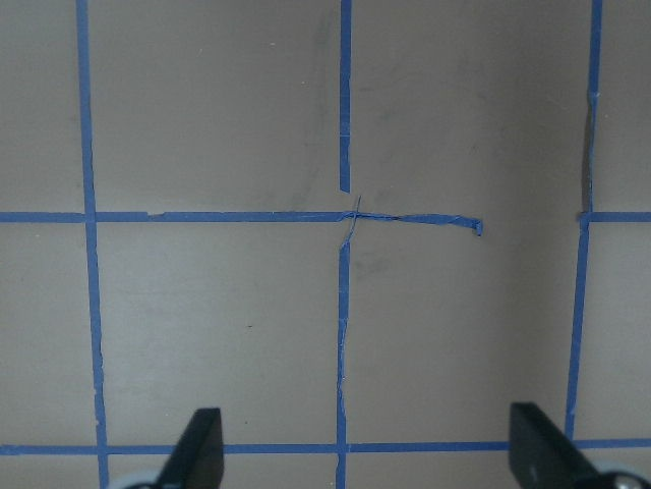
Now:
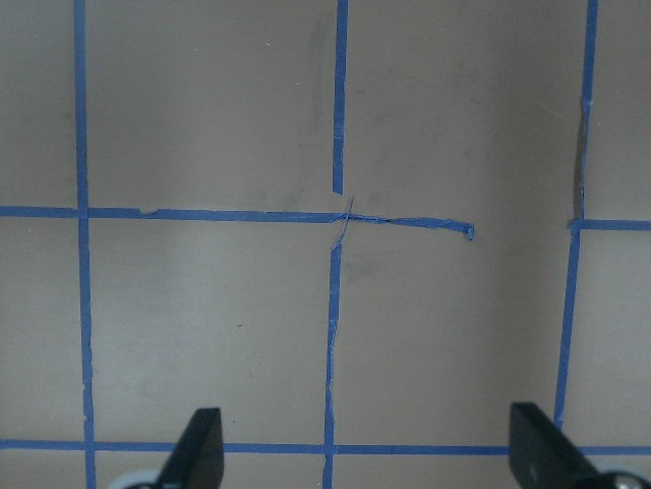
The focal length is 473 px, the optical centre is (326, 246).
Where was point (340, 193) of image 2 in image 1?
[347, 191]
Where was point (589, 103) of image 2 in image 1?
[595, 95]
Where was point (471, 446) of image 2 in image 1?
[484, 442]
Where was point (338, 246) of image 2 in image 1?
[346, 244]
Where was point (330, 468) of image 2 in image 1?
[343, 466]
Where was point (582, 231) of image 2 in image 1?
[591, 224]
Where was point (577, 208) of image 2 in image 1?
[585, 201]
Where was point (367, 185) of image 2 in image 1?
[374, 183]
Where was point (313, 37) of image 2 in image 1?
[317, 35]
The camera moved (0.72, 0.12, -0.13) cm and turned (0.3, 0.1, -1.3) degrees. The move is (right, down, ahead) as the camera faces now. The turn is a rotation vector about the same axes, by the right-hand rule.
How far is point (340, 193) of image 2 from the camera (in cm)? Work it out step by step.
Match in image 1: (347, 191)
Lens distortion: small
Corrected for the turn = (347, 191) rotated by (-0.3, -0.1, 1.3) degrees = (347, 194)
Parallax in x = 347 - 340 = 7 px, too small to triangulate
Depth by eye ≈ 45.6 cm
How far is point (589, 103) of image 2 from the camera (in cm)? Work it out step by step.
Match in image 1: (595, 95)
Lens distortion: small
Corrected for the turn = (595, 95) rotated by (-0.3, -0.1, 1.3) degrees = (597, 104)
Parallax in x = 597 - 589 = 8 px, too small to triangulate
Depth by eye ≈ 45.1 cm
